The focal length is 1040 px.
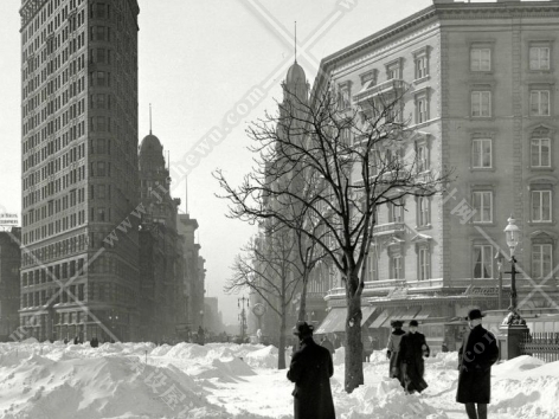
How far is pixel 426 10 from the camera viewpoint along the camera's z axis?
67.7 metres

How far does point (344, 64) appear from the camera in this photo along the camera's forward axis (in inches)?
3052

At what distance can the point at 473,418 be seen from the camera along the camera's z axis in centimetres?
1756

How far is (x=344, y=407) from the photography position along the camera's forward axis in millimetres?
19132

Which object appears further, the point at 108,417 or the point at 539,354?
the point at 539,354

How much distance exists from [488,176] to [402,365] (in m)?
47.1

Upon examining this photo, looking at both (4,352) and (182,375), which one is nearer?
(182,375)

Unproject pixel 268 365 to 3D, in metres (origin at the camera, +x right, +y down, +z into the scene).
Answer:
(-0.55, 7.13, 47.93)

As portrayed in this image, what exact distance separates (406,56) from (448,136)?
684cm

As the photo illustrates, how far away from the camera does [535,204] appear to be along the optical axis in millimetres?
67423

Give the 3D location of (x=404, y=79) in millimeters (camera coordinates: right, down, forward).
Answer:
(8371, -8771, 70869)

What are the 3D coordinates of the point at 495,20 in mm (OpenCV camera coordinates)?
(13735, -12102, 67606)

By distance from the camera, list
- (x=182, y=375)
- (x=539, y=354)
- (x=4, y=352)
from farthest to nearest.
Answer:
(x=4, y=352) > (x=539, y=354) > (x=182, y=375)

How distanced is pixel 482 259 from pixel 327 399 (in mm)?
54107

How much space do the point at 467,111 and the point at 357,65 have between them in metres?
10.9

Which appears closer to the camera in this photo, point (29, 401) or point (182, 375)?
point (29, 401)

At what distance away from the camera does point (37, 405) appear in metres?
18.3

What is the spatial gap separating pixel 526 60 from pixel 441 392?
152 ft

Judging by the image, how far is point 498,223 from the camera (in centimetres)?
6689

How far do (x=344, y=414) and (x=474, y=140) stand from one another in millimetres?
51974

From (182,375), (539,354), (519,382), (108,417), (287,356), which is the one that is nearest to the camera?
(108,417)

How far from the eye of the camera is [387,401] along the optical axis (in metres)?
18.3

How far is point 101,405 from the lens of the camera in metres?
18.2
